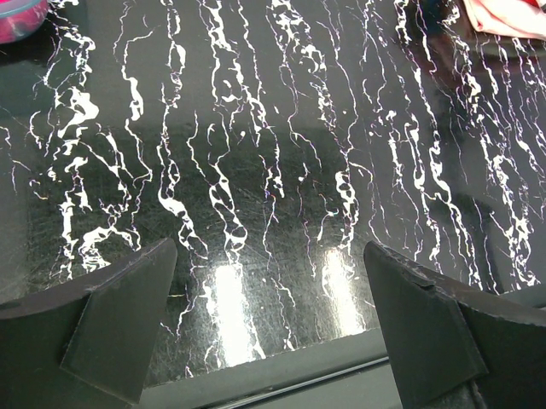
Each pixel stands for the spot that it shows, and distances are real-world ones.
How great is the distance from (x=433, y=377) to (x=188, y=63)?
409mm

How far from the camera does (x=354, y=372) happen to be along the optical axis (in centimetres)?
38.5

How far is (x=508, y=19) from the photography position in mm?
604

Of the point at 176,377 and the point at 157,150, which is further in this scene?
the point at 157,150

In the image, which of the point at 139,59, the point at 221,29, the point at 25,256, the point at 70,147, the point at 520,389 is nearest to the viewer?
the point at 520,389

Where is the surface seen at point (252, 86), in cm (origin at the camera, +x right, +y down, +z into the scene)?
(-2.8, -15.5, 42.3)

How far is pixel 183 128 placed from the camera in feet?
1.248

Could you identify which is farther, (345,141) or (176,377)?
(345,141)

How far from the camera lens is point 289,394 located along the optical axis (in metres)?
0.355

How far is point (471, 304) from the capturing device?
79mm

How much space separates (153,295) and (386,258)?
8.8 cm

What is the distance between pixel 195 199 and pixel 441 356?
1.030 feet

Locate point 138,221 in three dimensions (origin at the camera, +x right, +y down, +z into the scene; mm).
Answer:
(-140, 15, 342)

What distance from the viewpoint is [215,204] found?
37.3 cm

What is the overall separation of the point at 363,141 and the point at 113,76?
0.323 meters

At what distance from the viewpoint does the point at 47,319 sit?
66mm

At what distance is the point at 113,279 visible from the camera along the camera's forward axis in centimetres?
9.5
